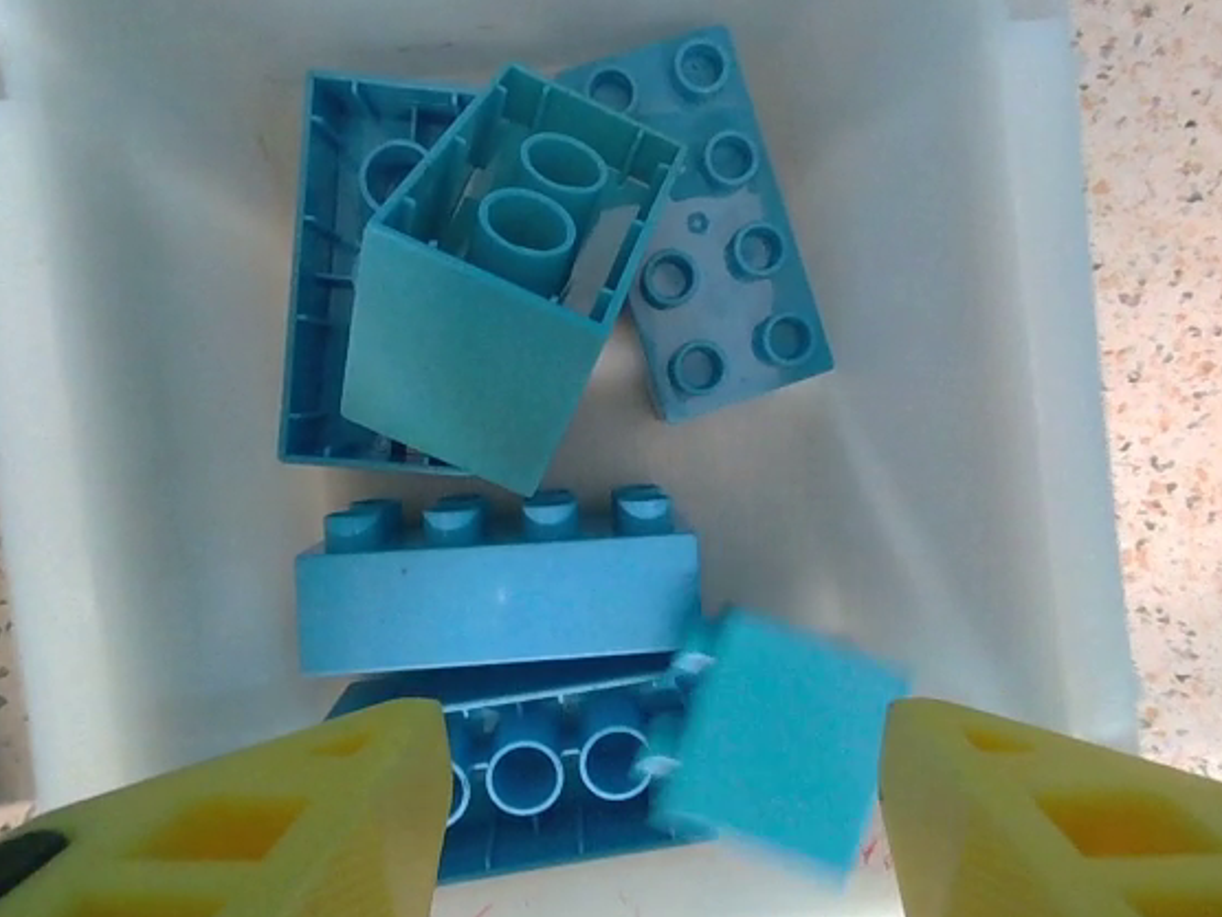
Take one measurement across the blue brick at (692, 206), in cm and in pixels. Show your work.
Physical size ≈ 6.2 cm
Edge pixels: (645, 49), (749, 396)
Apparent size = √((749 − 645)² + (396 − 49)²) = 362 px
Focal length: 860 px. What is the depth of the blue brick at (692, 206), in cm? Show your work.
Distance from the camera = focal length × physical size / apparent size = 860 × 6.2 / 362 = 14.7 cm
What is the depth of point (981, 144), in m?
0.100
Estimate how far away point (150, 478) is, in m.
0.098
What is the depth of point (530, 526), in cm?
13.8
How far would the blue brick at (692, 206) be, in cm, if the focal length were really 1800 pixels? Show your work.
Distance from the camera = focal length × physical size / apparent size = 1800 × 6.2 / 362 = 30.8 cm
